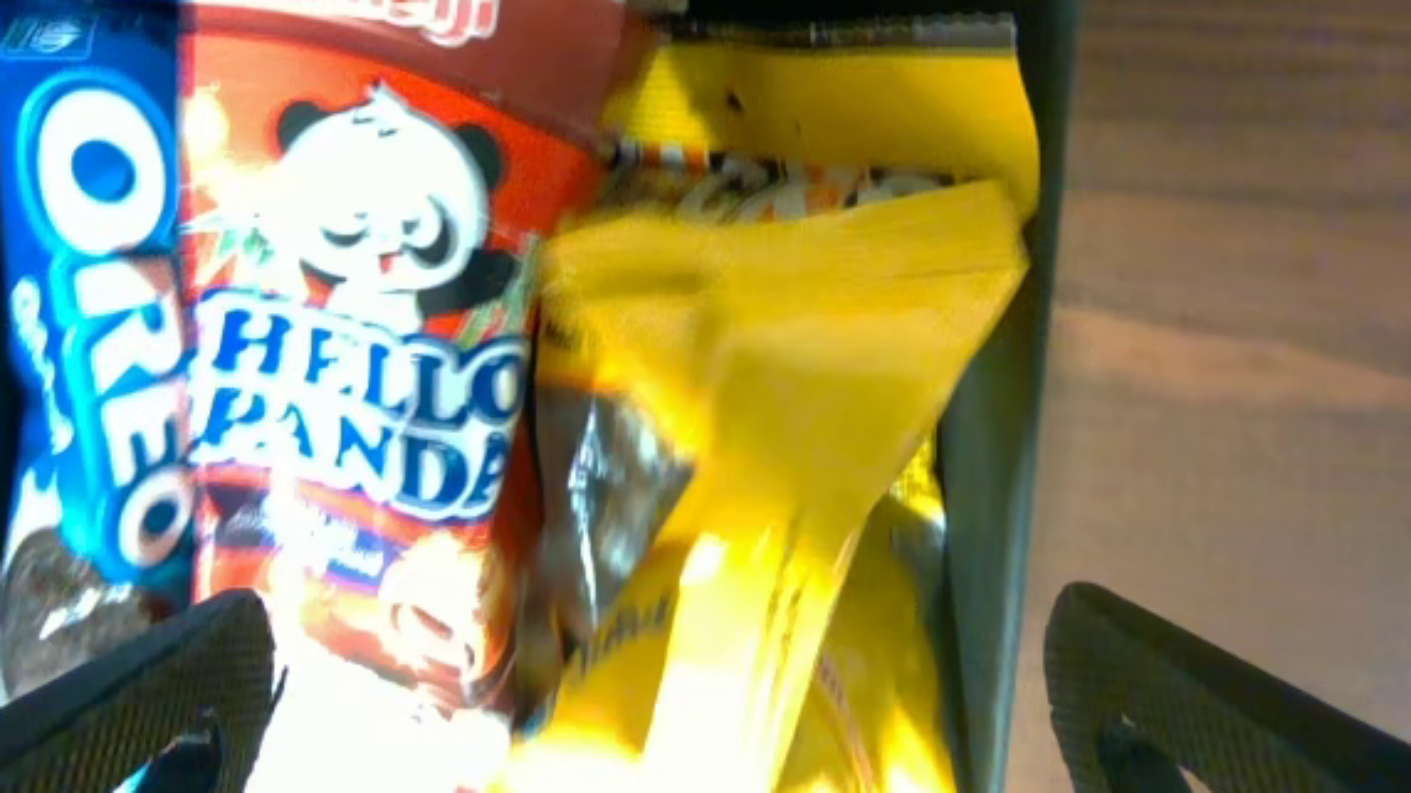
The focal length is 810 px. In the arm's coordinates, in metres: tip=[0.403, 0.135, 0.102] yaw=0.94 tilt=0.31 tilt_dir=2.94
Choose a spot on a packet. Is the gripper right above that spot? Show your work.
Packet: pixel (80, 28)
Spot straight below the gripper: (668, 568)
Offset right in the picture ≈ -0.101 m
Offset up in the picture ≈ 0.082 m
Picture right, in the arm's axes = (cos(yaw), sin(yaw)) = (cos(0.94), sin(0.94)) = (0.590, 0.808)
Picture up, in the arm's axes = (-sin(yaw), cos(yaw)) = (-0.808, 0.590)
Move = offset right · picture right + offset up · picture up = -0.101 · (0.590, 0.808) + 0.082 · (-0.808, 0.590) = (-0.126, -0.033) m
New position = tip + move = (0.403, 0.135) + (-0.126, -0.033) = (0.277, 0.102) m
Distance to move = √((-0.126)² + (-0.033)²) = 0.130 m
Lined up (within 0.02 m)? 0.130 ≥ 0.02, so no
